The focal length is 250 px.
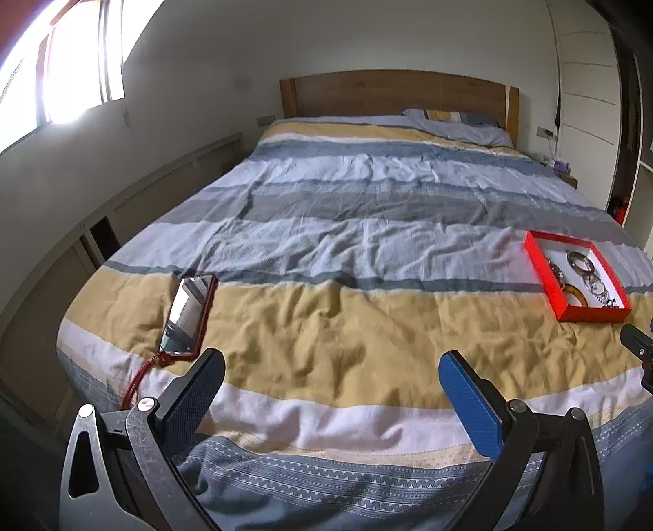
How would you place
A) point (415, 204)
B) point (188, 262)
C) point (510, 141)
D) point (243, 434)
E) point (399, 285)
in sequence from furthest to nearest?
point (510, 141)
point (415, 204)
point (188, 262)
point (399, 285)
point (243, 434)

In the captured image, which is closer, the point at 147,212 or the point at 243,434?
the point at 243,434

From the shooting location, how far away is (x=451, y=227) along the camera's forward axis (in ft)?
1.515

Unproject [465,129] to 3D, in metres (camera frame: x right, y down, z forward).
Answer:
(0.870, -0.969, 1.266)

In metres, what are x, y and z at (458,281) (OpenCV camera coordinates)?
(0.190, 0.005, 0.344)

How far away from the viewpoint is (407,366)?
0.800 feet

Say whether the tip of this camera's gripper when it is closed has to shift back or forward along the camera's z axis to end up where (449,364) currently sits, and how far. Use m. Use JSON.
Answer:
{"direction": "back", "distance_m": 0.031}

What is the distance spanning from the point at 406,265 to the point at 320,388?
0.233 m

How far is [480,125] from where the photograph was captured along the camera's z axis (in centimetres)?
125.9

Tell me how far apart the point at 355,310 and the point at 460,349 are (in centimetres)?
14.0

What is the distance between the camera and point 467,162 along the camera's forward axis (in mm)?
884

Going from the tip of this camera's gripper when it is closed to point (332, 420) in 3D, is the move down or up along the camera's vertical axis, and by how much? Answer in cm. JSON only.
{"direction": "down", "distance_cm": 10.3}

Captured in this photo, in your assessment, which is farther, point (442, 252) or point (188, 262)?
point (188, 262)

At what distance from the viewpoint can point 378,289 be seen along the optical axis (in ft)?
1.154

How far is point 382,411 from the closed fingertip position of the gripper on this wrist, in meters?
0.130

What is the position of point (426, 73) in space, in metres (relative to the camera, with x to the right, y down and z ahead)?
(0.681, -1.468, 1.266)

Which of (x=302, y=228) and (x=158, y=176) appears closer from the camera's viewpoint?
(x=302, y=228)

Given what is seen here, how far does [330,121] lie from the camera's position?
137.5 cm

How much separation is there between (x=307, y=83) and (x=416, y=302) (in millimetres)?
1929

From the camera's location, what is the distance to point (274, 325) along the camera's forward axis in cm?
31.5

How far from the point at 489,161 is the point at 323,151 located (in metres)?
0.793

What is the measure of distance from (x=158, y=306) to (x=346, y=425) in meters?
0.361

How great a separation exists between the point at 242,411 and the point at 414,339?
206mm

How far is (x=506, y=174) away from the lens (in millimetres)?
764

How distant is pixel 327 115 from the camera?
1618mm

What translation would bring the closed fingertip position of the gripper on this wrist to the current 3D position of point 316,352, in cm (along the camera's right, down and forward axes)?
(-1.8, 5.0, 14.6)

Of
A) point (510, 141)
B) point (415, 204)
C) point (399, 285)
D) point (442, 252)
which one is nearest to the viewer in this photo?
point (399, 285)
